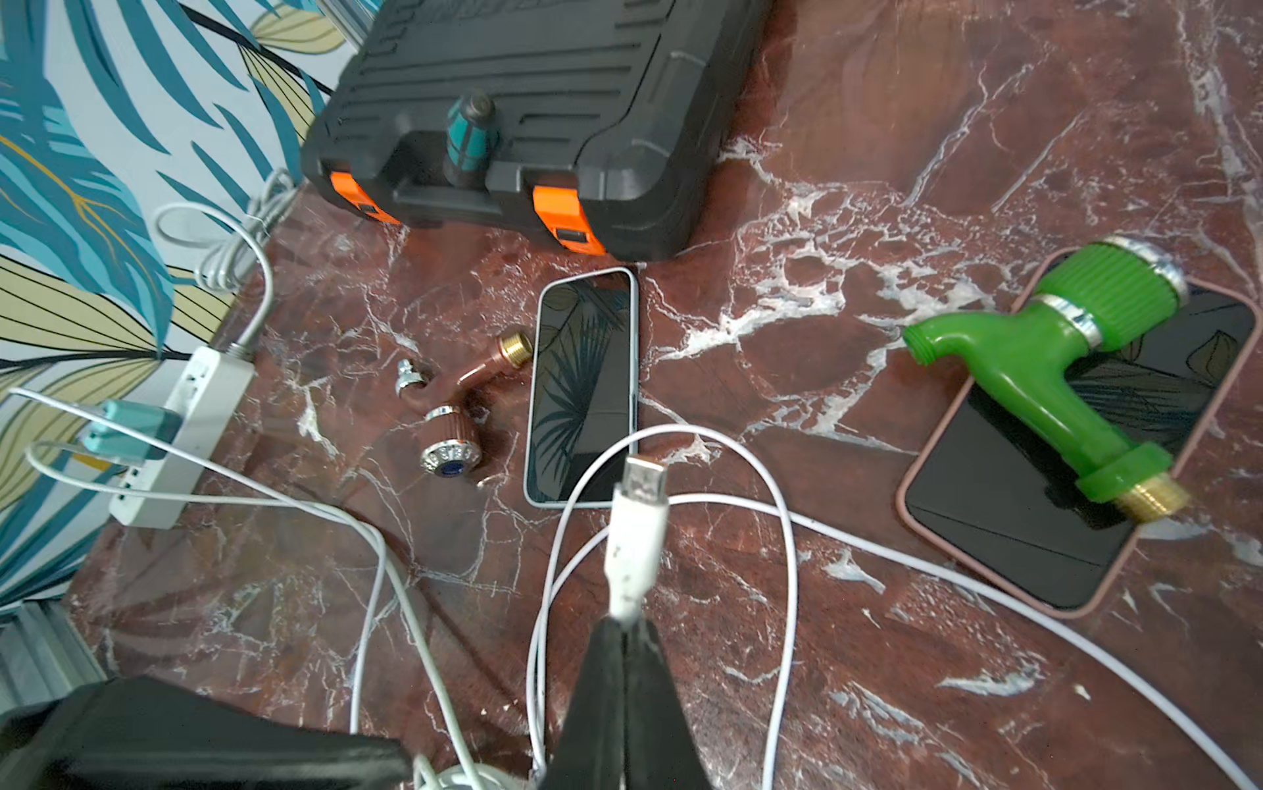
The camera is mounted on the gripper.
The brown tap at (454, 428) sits two hundred eighty-nine millimetres from the camera.
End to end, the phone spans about one hundred thirty-five millimetres.
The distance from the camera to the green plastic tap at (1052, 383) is one hundred eighty-four millimetres.
